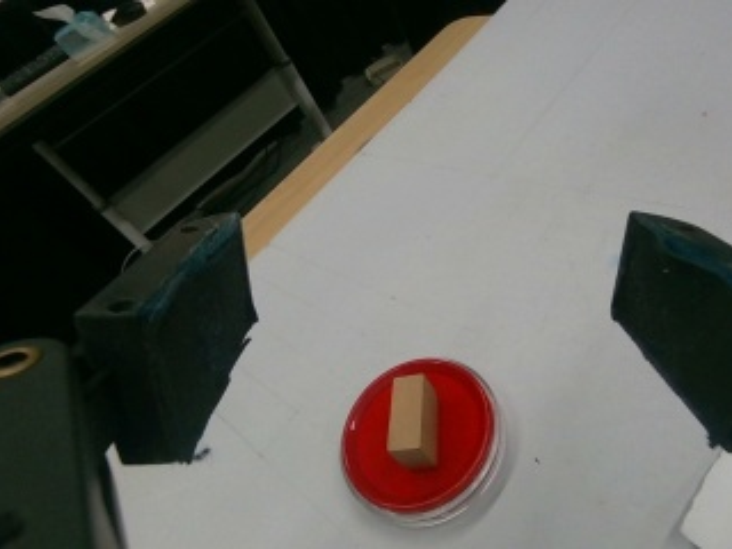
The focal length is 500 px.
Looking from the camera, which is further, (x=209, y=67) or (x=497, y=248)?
(x=209, y=67)

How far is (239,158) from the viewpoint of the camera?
181.0 cm

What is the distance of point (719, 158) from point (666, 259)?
24.9 cm

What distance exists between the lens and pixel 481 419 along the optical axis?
0.730ft

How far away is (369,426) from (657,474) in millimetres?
128

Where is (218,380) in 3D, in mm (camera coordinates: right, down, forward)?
(-27, 20, 94)

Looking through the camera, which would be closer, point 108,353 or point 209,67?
point 108,353

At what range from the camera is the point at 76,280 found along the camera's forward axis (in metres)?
1.606

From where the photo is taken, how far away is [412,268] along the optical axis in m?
0.328

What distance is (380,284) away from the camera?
331 millimetres

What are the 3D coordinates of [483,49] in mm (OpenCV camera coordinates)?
(120, -228, 493)

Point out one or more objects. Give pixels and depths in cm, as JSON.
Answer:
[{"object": "small wooden stamp block", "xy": [415, 419], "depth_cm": 21.0}]

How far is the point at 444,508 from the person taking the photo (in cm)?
20.7

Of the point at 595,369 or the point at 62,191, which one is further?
the point at 62,191

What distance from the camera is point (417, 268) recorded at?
1.068ft

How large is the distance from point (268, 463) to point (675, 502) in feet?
0.650

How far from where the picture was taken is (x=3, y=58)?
1.202 m

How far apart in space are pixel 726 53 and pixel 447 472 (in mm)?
346
